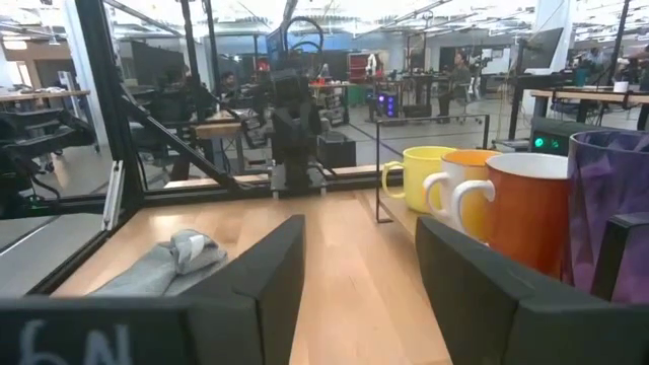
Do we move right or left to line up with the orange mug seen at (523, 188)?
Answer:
Right.
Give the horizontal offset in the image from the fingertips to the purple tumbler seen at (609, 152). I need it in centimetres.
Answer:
19.4 cm to the right.
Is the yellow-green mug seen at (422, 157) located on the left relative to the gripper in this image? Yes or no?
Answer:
No.
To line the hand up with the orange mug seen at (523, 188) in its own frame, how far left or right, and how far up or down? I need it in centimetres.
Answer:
17.5 cm to the right and 5.4 cm down.
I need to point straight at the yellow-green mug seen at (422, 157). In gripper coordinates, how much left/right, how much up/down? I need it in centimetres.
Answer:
13.5 cm to the right and 7.8 cm down.
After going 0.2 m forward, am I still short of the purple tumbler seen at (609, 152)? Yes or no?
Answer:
No.
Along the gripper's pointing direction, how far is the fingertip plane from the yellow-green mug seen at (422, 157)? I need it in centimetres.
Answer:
About 36.6 cm.
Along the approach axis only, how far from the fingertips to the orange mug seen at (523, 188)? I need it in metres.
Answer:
About 0.184 m.
